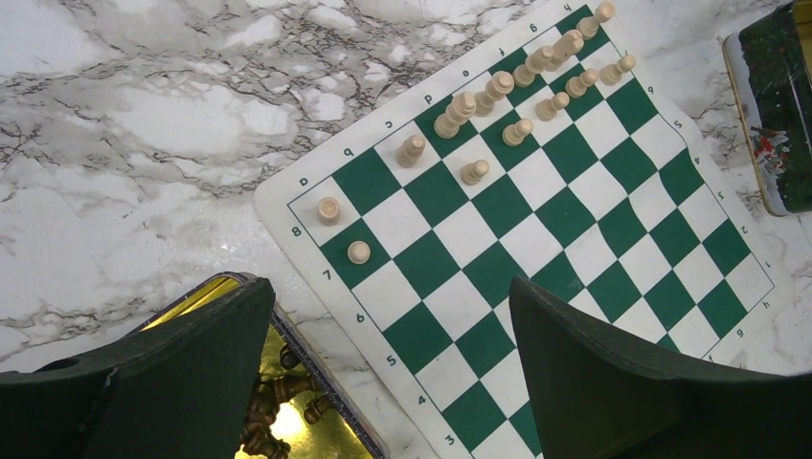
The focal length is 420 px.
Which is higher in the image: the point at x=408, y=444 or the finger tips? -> the finger tips
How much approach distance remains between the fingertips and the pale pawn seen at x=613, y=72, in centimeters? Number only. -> 23.2
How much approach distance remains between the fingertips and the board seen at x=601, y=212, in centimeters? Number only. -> 14.4
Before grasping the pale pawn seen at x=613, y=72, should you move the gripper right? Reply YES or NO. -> YES
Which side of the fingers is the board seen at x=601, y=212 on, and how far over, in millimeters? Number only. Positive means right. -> 163
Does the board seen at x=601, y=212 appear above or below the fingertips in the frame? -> above
